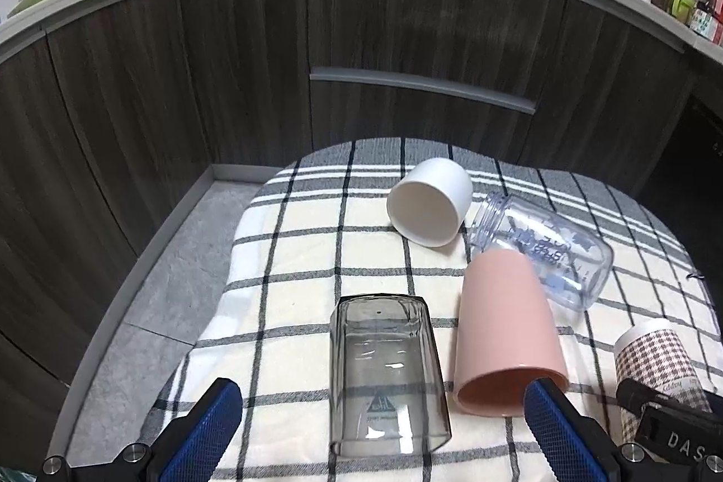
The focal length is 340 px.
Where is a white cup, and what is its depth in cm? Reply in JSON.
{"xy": [432, 209], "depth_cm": 28.5}
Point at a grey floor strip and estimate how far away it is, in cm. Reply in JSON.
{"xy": [164, 296], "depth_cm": 82.5}
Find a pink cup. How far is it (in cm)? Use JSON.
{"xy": [505, 335], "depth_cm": 18.8}
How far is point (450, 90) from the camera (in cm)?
75.2
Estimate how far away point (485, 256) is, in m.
0.246
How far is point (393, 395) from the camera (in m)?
0.176
